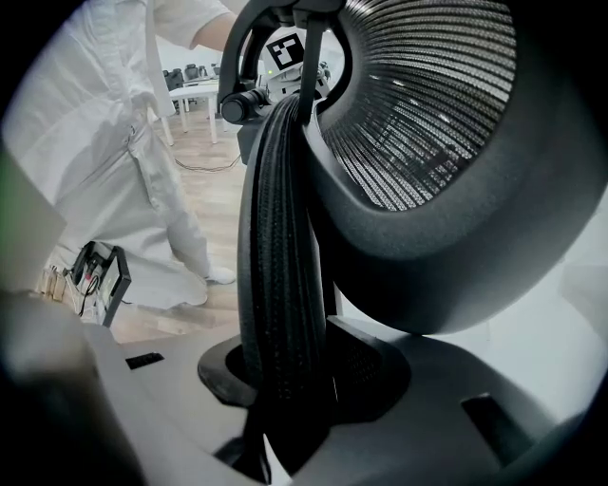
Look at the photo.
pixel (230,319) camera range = 87 cm
